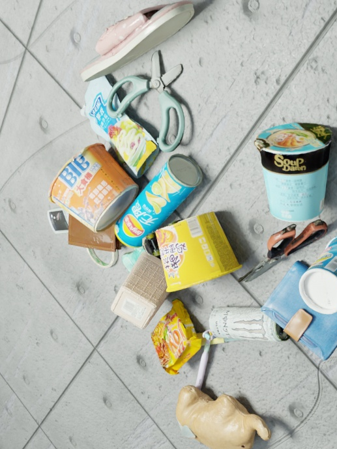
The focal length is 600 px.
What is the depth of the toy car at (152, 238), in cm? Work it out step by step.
Edge pixels: (178, 220), (157, 257)
Real size ≈ 7.8 cm
Size in the image = √((178 − 157)² + (257 − 220)²) = 43 px
Depth = focal length × real size / size in the image = 600 × 7.8 / 43 = 108.8 cm
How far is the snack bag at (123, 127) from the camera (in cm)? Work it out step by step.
Edge pixels: (87, 85), (149, 168)
Real size ≈ 19.4 cm
Size in the image = √((149 − 87)² + (168 − 85)²) = 104 px
Depth = focal length × real size / size in the image = 600 × 19.4 / 104 = 111.9 cm
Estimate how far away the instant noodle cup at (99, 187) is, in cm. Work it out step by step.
Edge pixels: (102, 144), (57, 205)
Real size ≈ 14.5 cm
Size in the image = √((102 − 57)² + (205 − 144)²) = 76 px
Depth = focal length × real size / size in the image = 600 × 14.5 / 76 = 114.5 cm
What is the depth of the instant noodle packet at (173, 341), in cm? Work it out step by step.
Edge pixels: (178, 299), (170, 374)
Real size ≈ 15.1 cm
Size in the image = √((178 − 170)² + (374 − 299)²) = 75 px
Depth = focal length × real size / size in the image = 600 × 15.1 / 75 = 120.8 cm
